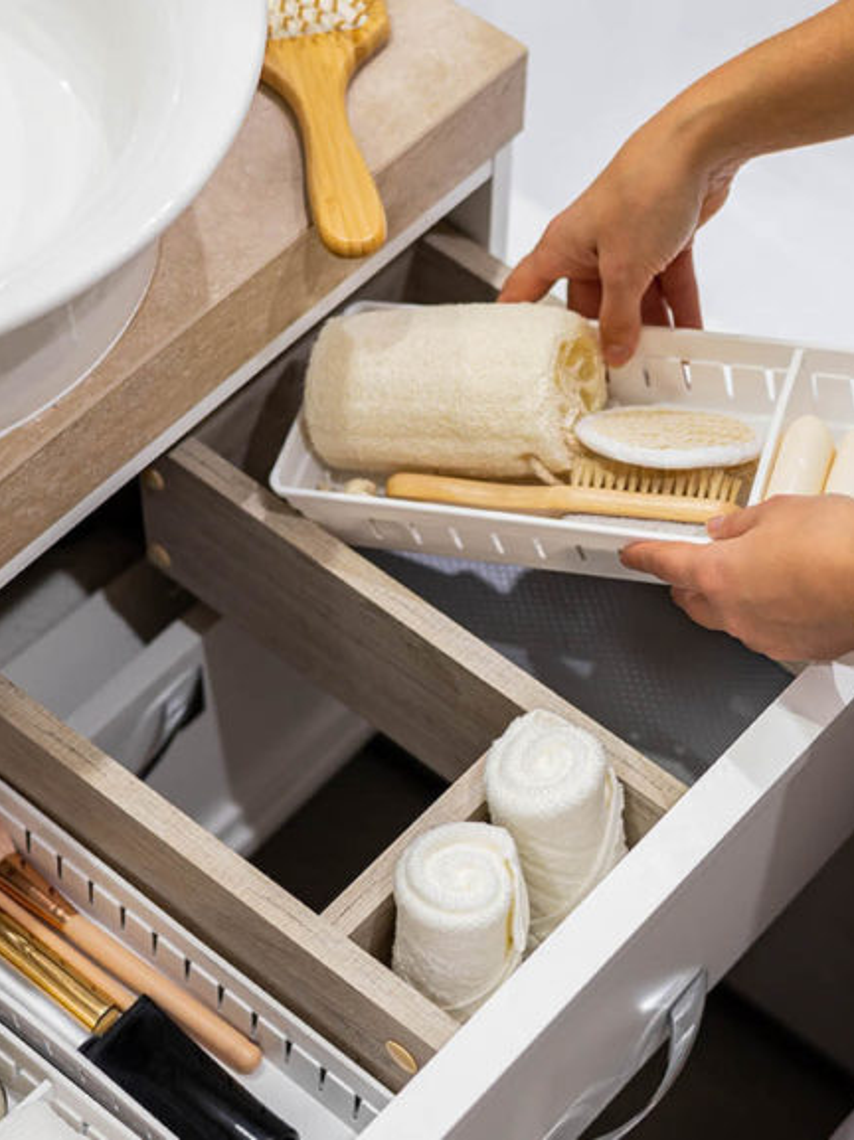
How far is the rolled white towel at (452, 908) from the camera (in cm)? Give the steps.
Endpoints: (460, 822), (460, 1019)
Actual span ≈ 9.6 cm
Span in the image = 1019 - 822 = 197 px
Focal length ≈ 1850 px
Distance from the camera = focal length × actual span / span in the image = 1850 × 9.6 / 197 = 90.2 cm
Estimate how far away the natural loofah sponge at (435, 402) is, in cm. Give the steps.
Endpoints: (304, 390), (606, 390)
Actual span ≈ 16.3 cm
Span in the image = 606 - 304 = 302 px
Distance from the camera = focal length × actual span / span in the image = 1850 × 16.3 / 302 = 99.9 cm
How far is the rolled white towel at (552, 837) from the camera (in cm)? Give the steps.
Endpoints: (518, 716), (578, 906)
Actual span ≈ 10.0 cm
Span in the image = √((578 - 518)² + (906 - 716)²) = 199 px
Distance from the camera = focal length × actual span / span in the image = 1850 × 10.0 / 199 = 93.0 cm
